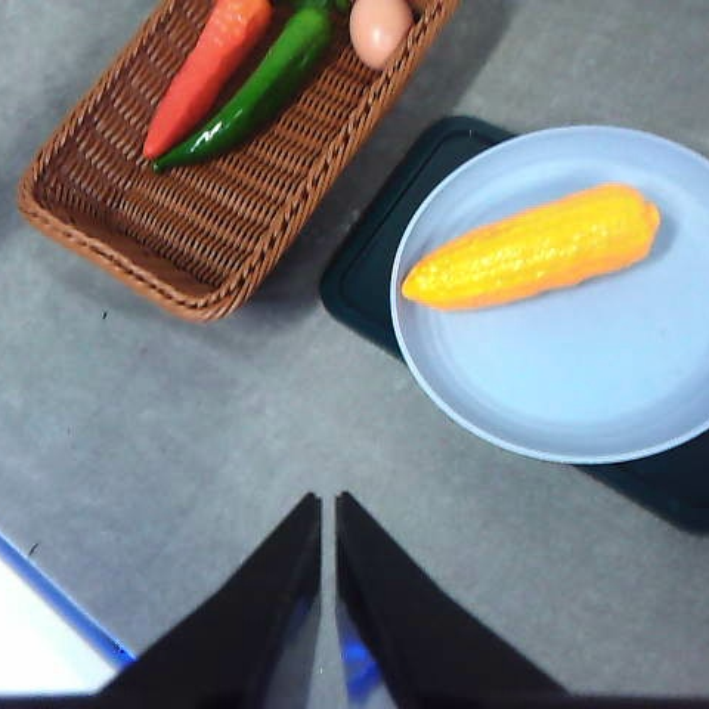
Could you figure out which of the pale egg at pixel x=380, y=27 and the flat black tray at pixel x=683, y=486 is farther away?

The pale egg is deeper.

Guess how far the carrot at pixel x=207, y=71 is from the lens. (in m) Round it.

The depth is 0.47 meters.

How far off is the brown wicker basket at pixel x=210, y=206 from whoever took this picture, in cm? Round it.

Around 46 centimeters.

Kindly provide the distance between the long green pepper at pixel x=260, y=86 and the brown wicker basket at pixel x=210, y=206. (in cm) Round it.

approx 9 centimeters

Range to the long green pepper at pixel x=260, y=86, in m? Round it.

The camera is 0.45 meters from the long green pepper at pixel x=260, y=86.

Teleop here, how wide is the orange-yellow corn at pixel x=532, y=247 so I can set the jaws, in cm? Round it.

That'd be about 4 centimeters.

